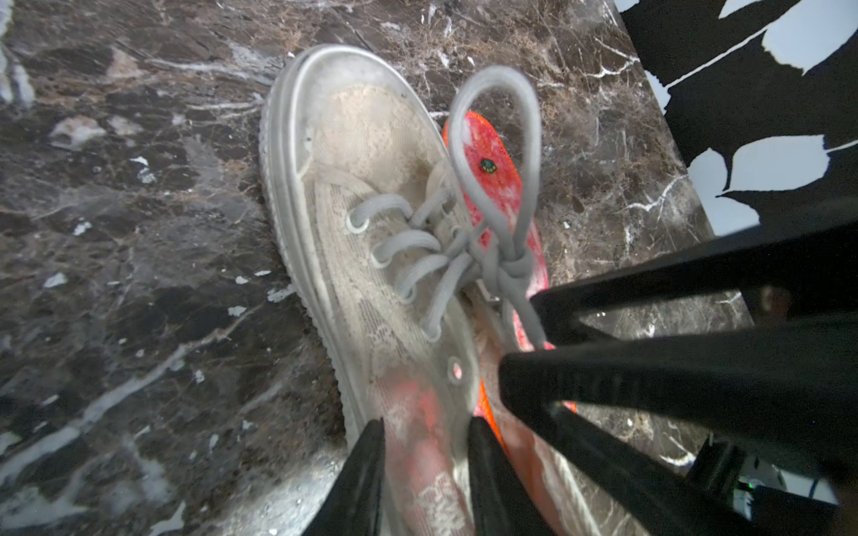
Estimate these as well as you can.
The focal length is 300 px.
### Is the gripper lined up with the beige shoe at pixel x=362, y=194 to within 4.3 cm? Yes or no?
No

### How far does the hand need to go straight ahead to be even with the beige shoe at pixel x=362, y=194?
7.1 cm

